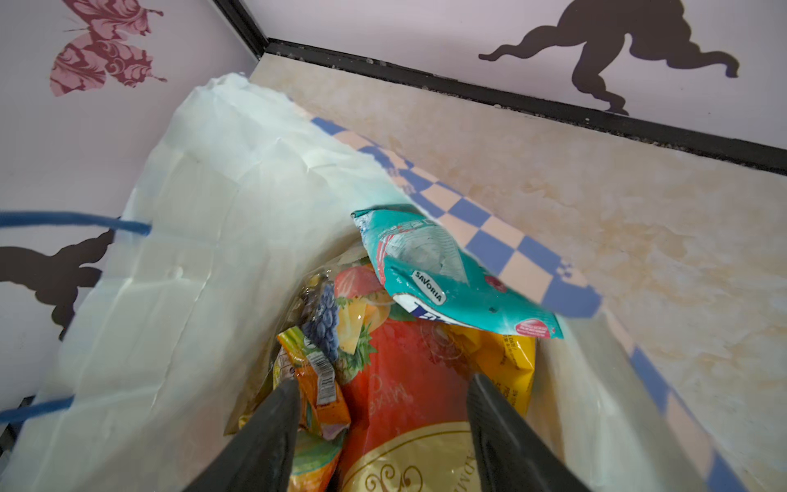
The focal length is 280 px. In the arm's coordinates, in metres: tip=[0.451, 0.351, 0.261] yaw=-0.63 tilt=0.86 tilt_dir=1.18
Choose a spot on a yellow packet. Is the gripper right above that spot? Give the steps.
Yellow packet: at (501, 354)
Spot straight below the gripper: (421, 373)
Error right in the picture: about 0.053 m
Error up in the picture: about 0.010 m
Picture right, in the arm's axes = (cos(yaw), sin(yaw)) = (cos(-0.63), sin(-0.63)) = (0.808, -0.589)
Picture up, in the arm's axes = (-sin(yaw), cos(yaw)) = (0.589, 0.808)
Move = error right * picture right + error up * picture up = 0.053 * (0.808, -0.589) + 0.010 * (0.589, 0.808) = (0.049, -0.023) m
Target = tip + move = (0.451, 0.351) + (0.049, -0.023) = (0.500, 0.328) m
Length of the move = sqrt(0.049^2 + (-0.023)^2) = 0.054 m
Lined up (within 0.02 m)? 0.054 >= 0.02, so no
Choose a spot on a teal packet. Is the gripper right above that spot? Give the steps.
Teal packet: at (433, 279)
Spot straight below the gripper: (421, 373)
Error right in the picture: about 0.013 m
Error up in the picture: about 0.049 m
Picture right, in the arm's axes = (cos(yaw), sin(yaw)) = (cos(-0.63), sin(-0.63)) = (0.808, -0.589)
Picture up, in the arm's axes = (-sin(yaw), cos(yaw)) = (0.589, 0.808)
Move = error right * picture right + error up * picture up = 0.013 * (0.808, -0.589) + 0.049 * (0.589, 0.808) = (0.039, 0.032) m
Target = tip + move = (0.451, 0.351) + (0.039, 0.032) = (0.490, 0.383) m
Length of the move = sqrt(0.039^2 + 0.032^2) = 0.050 m
Lined up (within 0.02 m)? 0.050 >= 0.02, so no
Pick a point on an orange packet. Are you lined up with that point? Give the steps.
Orange packet: at (324, 407)
Spot straight below the gripper: (421, 373)
Error right in the picture: about -0.067 m
Error up in the picture: about -0.022 m
Picture right, in the arm's axes = (cos(yaw), sin(yaw)) = (cos(-0.63), sin(-0.63)) = (0.808, -0.589)
Picture up, in the arm's axes = (-sin(yaw), cos(yaw)) = (0.589, 0.808)
Move = error right * picture right + error up * picture up = -0.067 * (0.808, -0.589) + (-0.022) * (0.589, 0.808) = (-0.067, 0.022) m
Target = tip + move = (0.451, 0.351) + (-0.067, 0.022) = (0.384, 0.373) m
Length of the move = sqrt((-0.067)^2 + 0.022^2) = 0.071 m
Lined up (within 0.02 m)? 0.071 >= 0.02, so no
